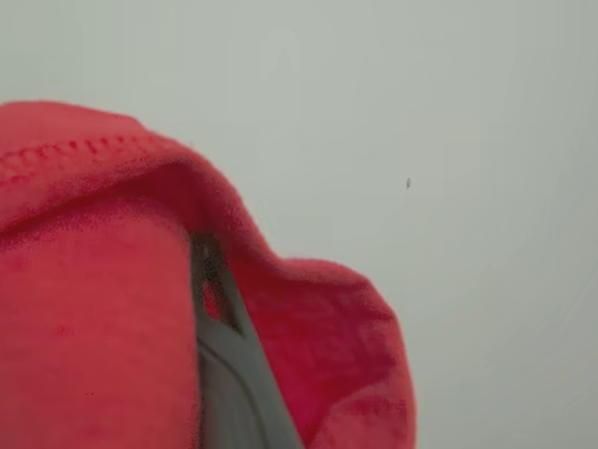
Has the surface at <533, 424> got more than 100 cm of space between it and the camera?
no
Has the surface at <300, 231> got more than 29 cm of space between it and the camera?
yes
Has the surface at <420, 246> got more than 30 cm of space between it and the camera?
yes
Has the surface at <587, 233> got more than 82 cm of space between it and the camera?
no
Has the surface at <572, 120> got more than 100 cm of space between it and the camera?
no
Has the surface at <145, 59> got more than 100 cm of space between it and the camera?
no
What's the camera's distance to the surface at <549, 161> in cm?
around 52.6 cm
